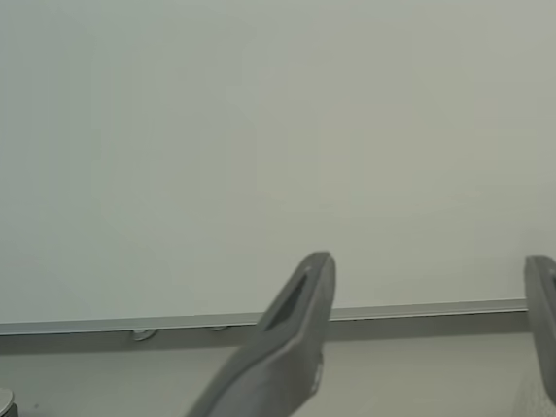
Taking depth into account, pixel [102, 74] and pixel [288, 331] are 0.46 m apart.
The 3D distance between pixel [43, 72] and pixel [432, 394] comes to 0.52 m.
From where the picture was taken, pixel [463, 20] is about 0.39 m away.
